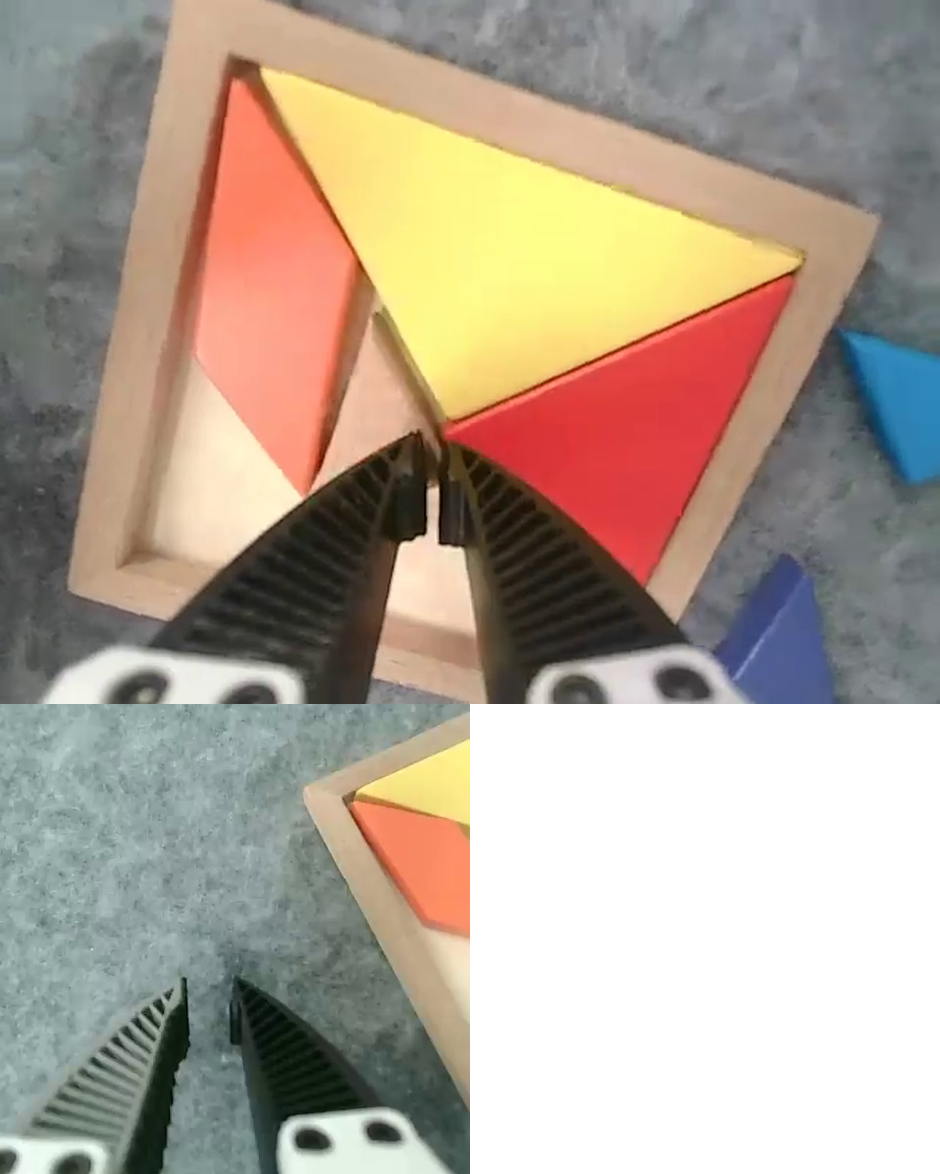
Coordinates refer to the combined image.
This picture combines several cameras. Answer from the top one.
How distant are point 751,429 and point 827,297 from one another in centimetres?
2.7

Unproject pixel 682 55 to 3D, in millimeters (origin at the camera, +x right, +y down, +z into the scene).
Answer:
(37, -49, 113)

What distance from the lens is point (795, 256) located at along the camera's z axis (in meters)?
0.112

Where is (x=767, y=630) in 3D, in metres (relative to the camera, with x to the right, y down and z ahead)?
(0.063, 0.059, 0.138)

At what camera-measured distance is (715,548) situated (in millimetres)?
142

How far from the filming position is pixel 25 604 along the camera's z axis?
0.477ft

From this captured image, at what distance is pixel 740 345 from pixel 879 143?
4.2 centimetres

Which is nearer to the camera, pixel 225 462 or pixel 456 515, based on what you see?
pixel 456 515

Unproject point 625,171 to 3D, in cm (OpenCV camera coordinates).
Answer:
(2.7, -2.9, 11.0)

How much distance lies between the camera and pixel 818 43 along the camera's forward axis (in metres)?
0.111

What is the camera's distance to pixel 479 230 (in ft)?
0.371

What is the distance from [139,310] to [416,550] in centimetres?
7.2

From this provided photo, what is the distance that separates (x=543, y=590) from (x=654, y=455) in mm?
44

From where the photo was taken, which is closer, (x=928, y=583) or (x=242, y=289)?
(x=242, y=289)

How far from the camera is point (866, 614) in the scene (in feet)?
0.476

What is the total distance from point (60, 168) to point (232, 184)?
34 millimetres

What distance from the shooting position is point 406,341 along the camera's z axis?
0.119 m

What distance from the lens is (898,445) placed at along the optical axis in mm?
125

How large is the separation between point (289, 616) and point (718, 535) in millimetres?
84

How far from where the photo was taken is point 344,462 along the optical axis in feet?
0.413
